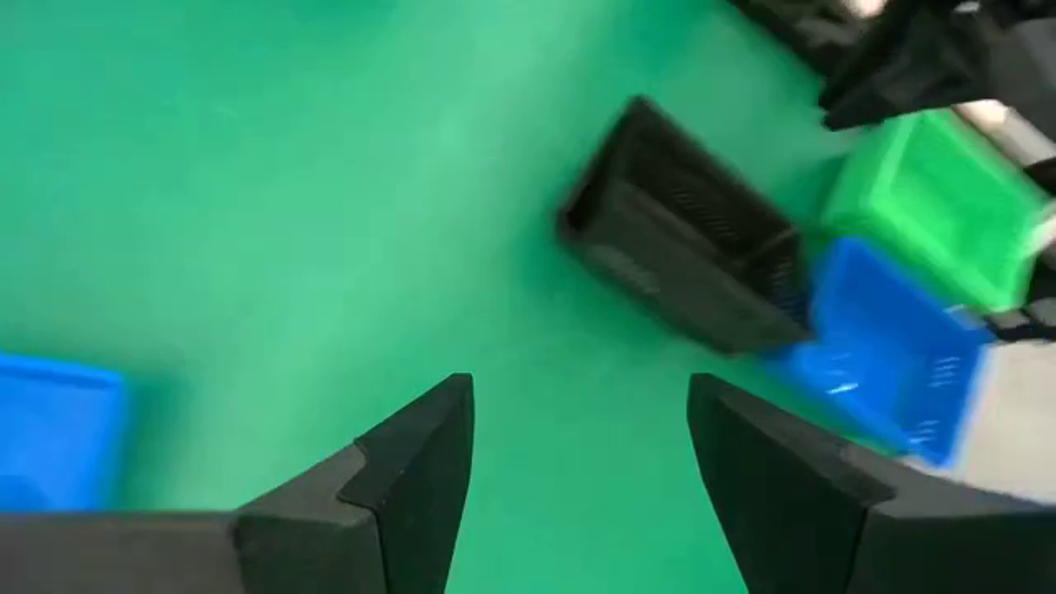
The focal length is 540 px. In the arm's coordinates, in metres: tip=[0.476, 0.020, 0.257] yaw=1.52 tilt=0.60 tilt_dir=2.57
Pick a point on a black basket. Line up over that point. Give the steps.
Black basket: at (662, 254)
Where the gripper would land: (422, 391)
Gap right in the picture: about 0.124 m
Gap up in the picture: about 0.079 m
Picture right, in the arm's axes = (cos(yaw), sin(yaw)) = (cos(1.52), sin(1.52)) = (0.051, 0.999)
Picture up, in the arm's axes = (-sin(yaw), cos(yaw)) = (-0.999, 0.051)
Move = gap right * picture right + gap up * picture up = 0.124 * (0.051, 0.999) + 0.079 * (-0.999, 0.051) = (-0.073, 0.128) m
New position = tip + move = (0.476, 0.020) + (-0.073, 0.128) = (0.403, 0.148) m
Length of the move = sqrt((-0.073)^2 + 0.128^2) = 0.147 m
Lined up to begin with (within 0.02 m)? 0.147 >= 0.02, so no
